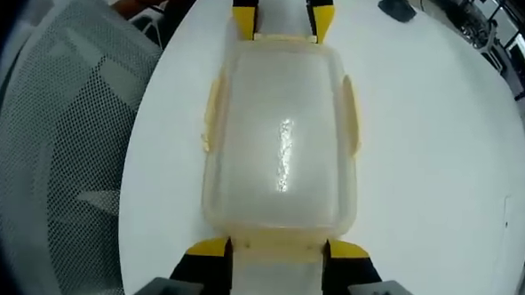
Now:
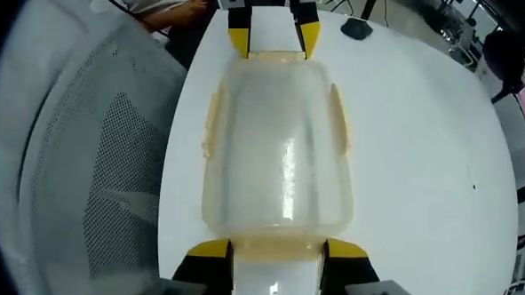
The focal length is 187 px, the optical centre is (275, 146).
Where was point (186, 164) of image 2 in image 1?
[144, 199]
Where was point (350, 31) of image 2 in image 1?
[389, 9]
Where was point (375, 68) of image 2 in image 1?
[424, 61]
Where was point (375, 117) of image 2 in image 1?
[430, 135]
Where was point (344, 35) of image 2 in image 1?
[381, 12]
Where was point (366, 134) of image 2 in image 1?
[419, 163]
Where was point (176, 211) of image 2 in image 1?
[138, 261]
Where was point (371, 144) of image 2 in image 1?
[424, 178]
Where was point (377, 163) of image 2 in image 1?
[428, 209]
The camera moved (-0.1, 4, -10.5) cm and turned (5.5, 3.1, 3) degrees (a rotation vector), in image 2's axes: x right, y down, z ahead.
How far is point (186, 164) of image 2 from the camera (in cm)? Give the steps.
Same point in image 1: (144, 199)
Lens distortion: too large to triangulate
Estimated depth ≈ 22.2 cm
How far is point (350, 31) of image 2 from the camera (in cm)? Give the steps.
Same point in image 1: (389, 9)
Lens distortion: too large to triangulate
Estimated depth ≈ 34.6 cm
